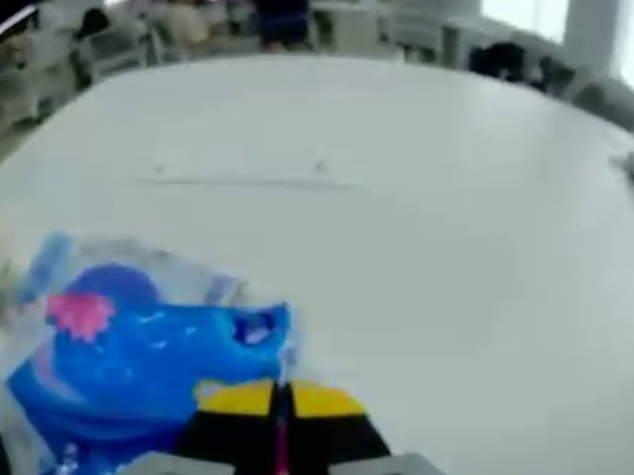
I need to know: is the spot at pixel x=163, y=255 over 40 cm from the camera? no
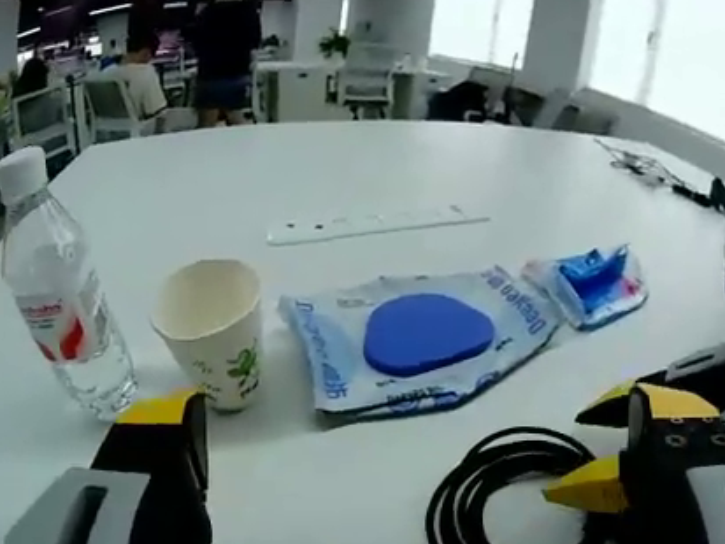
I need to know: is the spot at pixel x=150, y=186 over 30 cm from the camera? yes
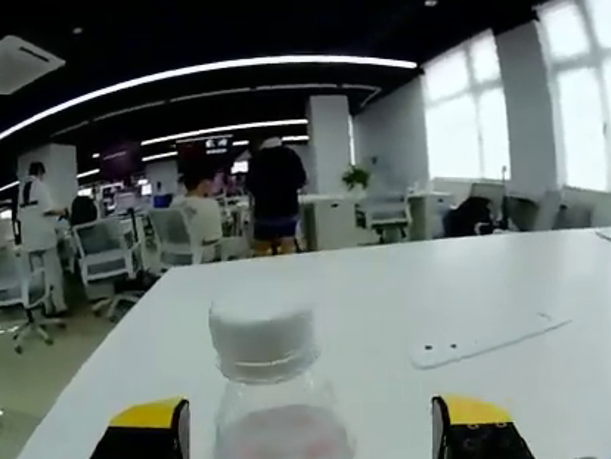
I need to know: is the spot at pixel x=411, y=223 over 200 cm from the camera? yes
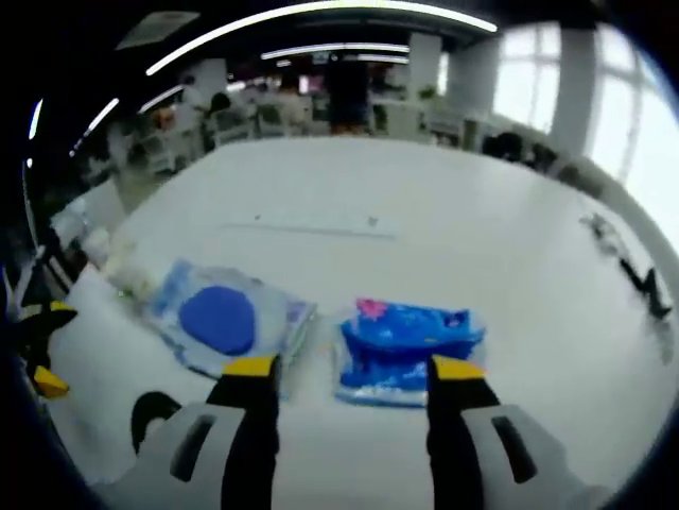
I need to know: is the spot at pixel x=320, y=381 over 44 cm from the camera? no
